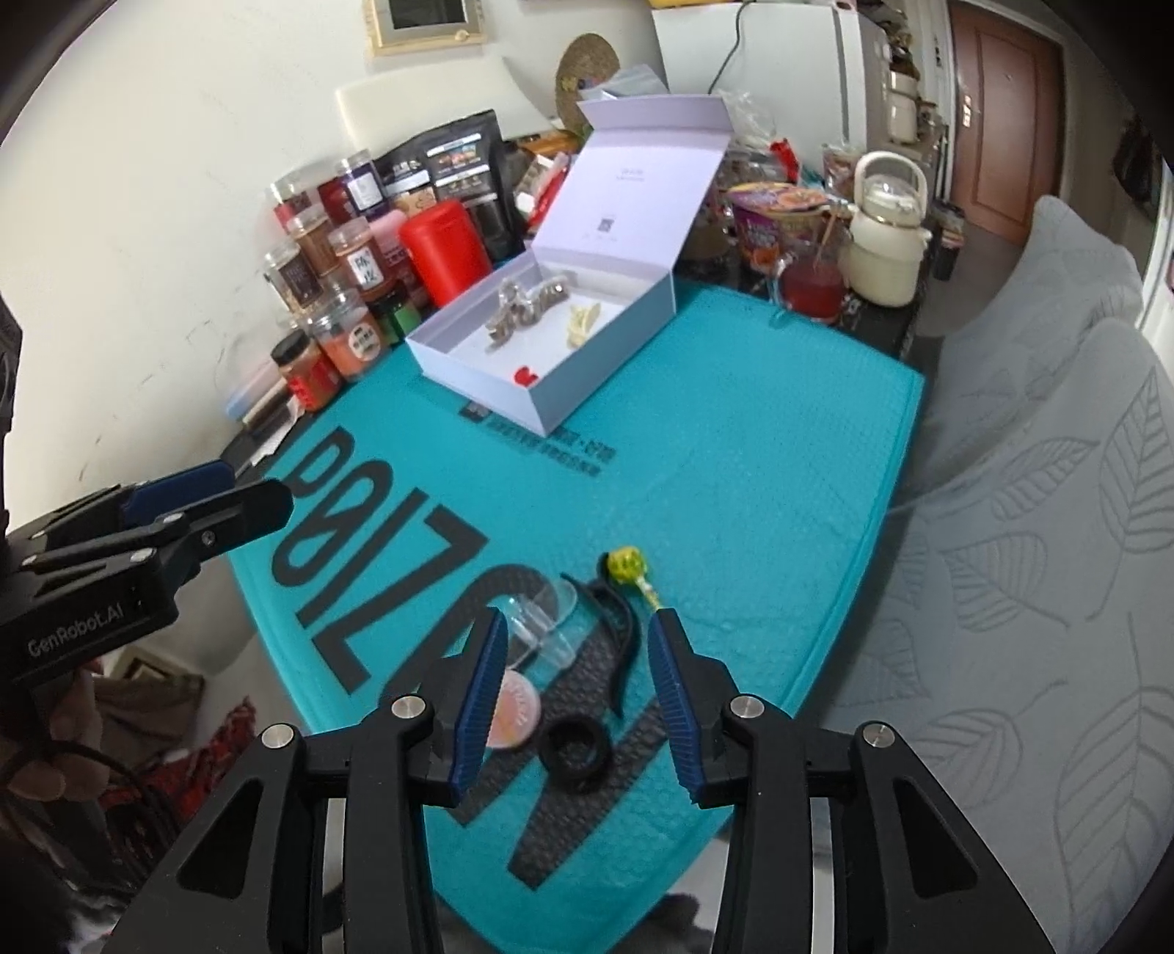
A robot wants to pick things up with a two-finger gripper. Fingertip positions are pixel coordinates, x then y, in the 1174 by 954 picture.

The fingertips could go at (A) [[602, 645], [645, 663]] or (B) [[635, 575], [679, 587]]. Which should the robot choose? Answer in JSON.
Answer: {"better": "A", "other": "finger_hits_object"}

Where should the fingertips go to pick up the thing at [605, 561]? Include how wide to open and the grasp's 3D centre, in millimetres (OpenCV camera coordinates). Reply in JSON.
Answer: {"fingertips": [[589, 622], [663, 585]], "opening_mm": 55, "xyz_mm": [33, 70, 298]}

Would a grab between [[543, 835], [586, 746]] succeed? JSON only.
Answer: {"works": false, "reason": "slips"}

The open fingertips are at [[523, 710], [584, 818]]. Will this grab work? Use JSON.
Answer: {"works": false, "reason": "slips"}

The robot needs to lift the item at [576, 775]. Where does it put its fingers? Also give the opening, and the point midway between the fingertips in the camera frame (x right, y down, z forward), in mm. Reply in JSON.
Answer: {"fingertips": [[556, 794], [594, 702]], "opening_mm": 65, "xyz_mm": [-1, 152, 248]}

